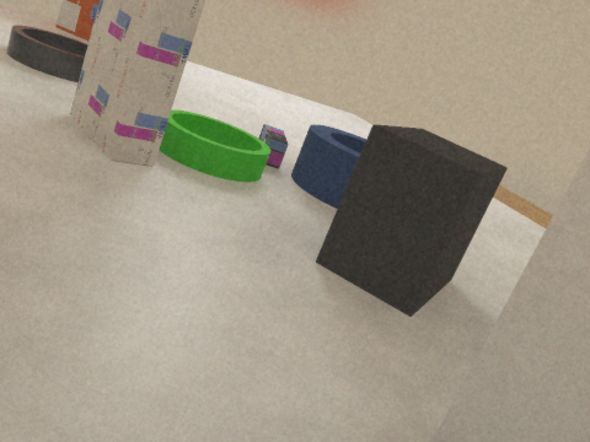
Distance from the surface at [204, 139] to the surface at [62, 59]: 0.197m
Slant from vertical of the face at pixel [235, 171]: 0 degrees
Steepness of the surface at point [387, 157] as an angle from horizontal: 90 degrees
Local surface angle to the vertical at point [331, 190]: 0 degrees
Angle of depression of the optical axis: 18 degrees
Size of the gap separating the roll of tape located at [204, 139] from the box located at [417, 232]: 0.105m
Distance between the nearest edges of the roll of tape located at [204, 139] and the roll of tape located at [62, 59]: 0.122m
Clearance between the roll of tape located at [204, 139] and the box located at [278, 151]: 0.014m
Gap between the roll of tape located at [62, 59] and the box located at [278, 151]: 0.161m
